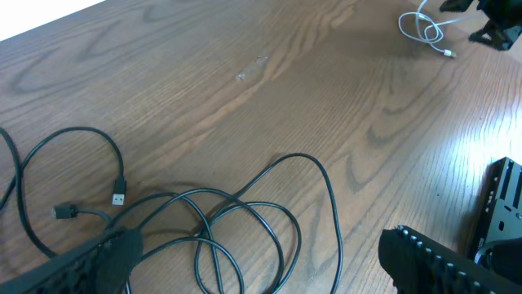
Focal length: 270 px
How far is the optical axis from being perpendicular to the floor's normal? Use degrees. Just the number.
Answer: 59
